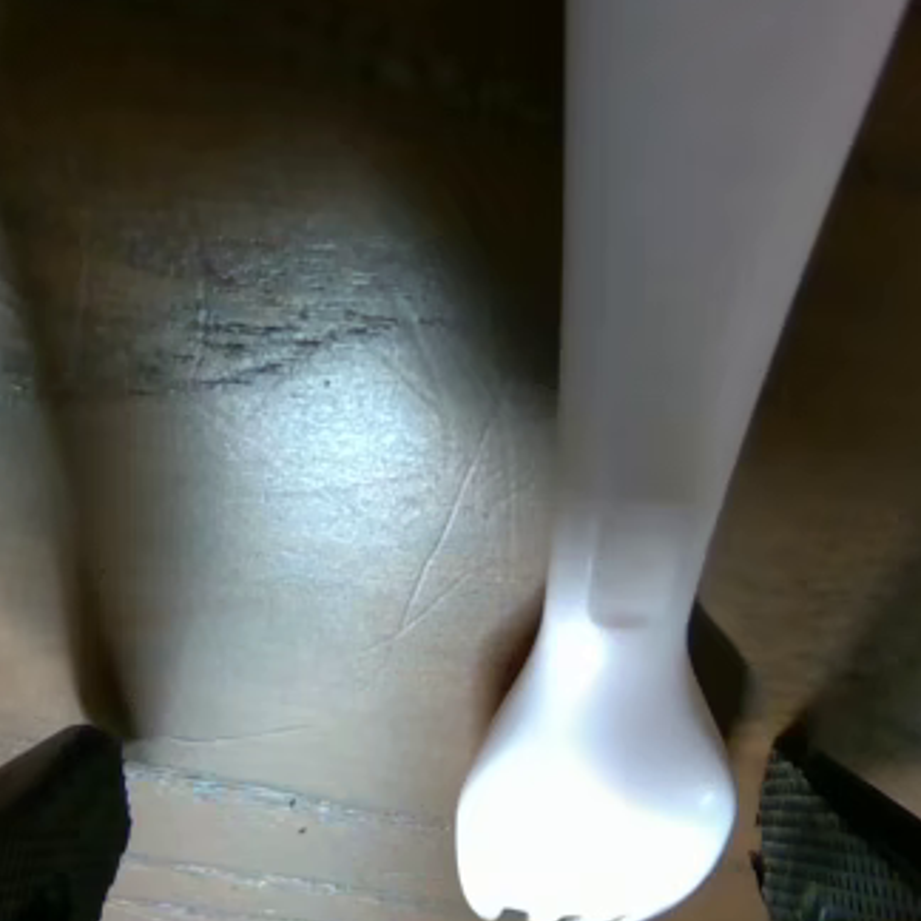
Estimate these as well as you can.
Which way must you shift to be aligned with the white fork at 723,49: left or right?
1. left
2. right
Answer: 2.
